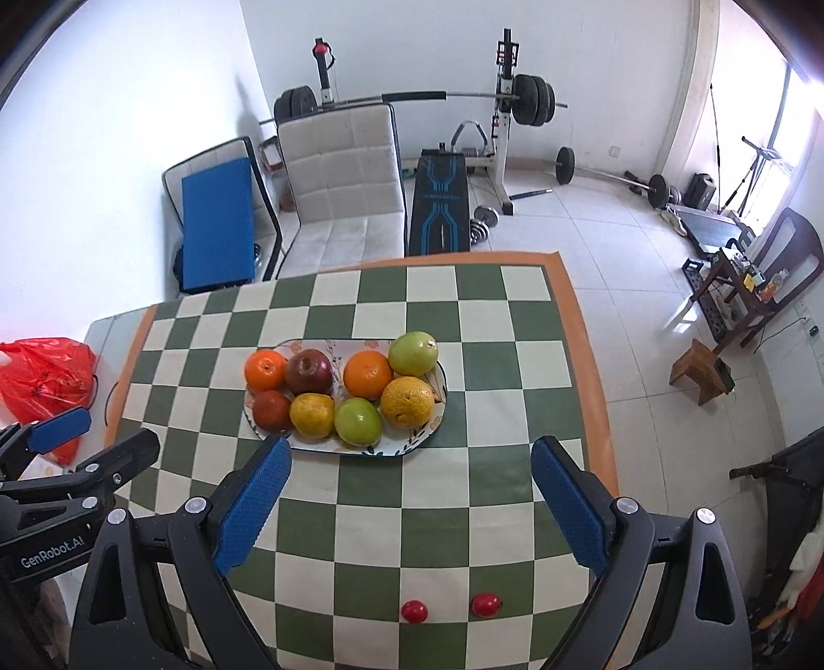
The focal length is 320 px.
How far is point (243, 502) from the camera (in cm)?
7.6
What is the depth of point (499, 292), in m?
0.49
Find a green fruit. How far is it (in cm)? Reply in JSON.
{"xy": [413, 354], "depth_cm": 36.8}
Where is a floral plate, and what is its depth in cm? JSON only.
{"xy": [396, 440], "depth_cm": 37.4}
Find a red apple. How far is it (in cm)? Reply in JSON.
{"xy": [307, 368], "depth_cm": 37.6}
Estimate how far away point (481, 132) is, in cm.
164.1
